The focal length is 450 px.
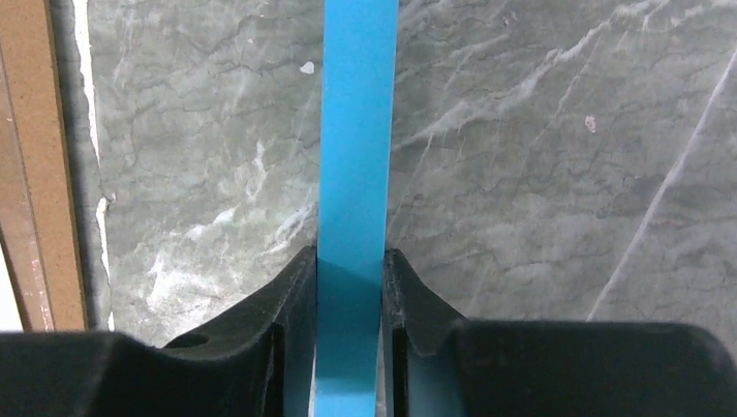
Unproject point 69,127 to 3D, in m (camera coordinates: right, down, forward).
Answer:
(-0.096, -0.026, 0.143)

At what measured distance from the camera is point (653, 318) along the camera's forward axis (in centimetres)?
16.0

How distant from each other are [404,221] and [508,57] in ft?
0.204

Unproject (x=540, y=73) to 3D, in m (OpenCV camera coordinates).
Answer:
(0.055, -0.043, 0.142)

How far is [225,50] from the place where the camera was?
0.139 metres

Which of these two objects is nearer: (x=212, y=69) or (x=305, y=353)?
(x=305, y=353)

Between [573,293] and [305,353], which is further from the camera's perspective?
[573,293]

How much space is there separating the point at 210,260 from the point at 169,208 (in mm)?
22

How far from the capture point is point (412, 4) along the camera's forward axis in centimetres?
13.7

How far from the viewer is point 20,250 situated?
14.8 cm

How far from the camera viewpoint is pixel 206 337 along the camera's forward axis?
75 mm

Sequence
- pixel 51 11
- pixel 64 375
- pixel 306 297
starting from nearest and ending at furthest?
pixel 64 375
pixel 306 297
pixel 51 11

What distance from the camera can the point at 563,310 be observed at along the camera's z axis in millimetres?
159

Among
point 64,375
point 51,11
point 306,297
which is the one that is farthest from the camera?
point 51,11

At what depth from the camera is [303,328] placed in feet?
0.362

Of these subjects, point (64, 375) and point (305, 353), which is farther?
point (305, 353)

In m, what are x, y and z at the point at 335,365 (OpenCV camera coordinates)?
(-0.011, 0.050, 0.143)

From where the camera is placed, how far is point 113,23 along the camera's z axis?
137 mm

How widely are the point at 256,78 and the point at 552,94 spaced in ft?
0.311

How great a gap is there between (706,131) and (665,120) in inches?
0.59

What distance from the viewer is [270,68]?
0.141 m

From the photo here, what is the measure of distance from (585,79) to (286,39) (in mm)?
96

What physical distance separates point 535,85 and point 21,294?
185 millimetres
